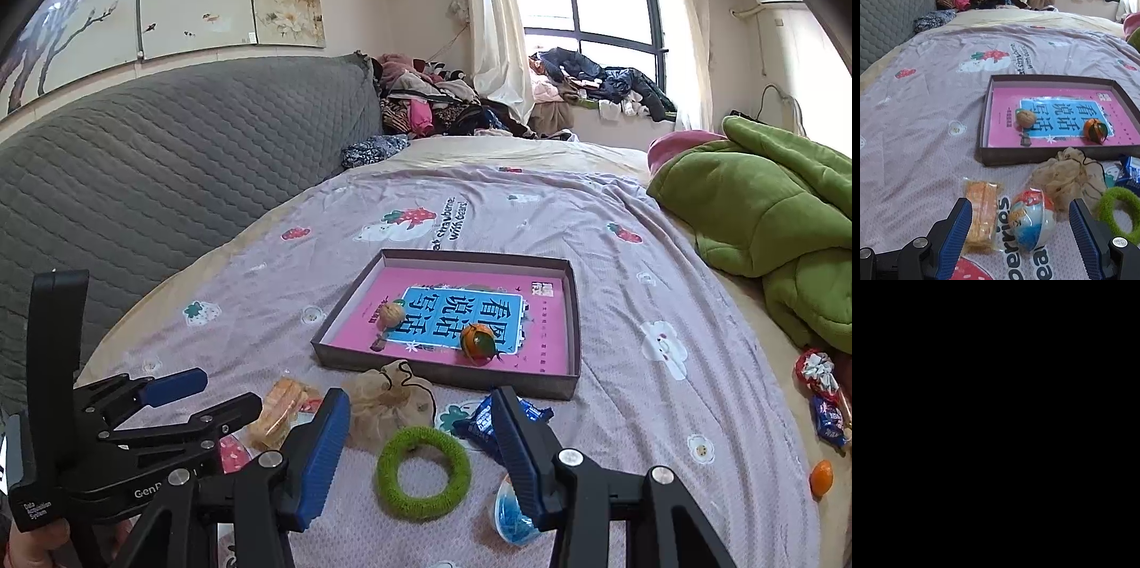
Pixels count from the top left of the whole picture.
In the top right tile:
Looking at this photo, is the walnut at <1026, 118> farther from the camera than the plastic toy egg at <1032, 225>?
Yes.

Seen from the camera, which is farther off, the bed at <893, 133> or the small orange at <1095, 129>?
bed

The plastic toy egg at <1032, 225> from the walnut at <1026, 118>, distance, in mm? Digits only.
193

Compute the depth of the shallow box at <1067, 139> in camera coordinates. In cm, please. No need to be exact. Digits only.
33

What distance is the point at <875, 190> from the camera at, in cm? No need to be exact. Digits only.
26

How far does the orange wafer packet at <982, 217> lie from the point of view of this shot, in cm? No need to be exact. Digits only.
21

